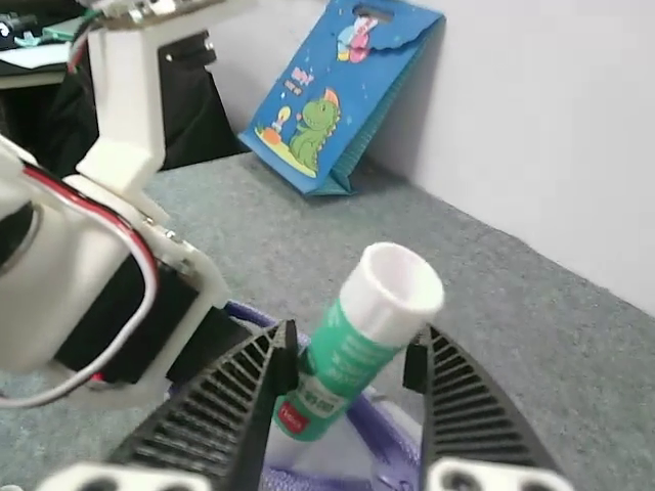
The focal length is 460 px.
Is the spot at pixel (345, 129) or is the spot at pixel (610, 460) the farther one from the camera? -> The spot at pixel (345, 129).
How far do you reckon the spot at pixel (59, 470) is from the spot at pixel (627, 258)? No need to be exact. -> 494 mm.
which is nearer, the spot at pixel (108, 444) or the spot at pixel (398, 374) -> The spot at pixel (108, 444).
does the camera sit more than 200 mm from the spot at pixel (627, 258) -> Yes.
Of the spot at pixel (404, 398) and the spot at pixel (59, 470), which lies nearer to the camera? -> The spot at pixel (59, 470).
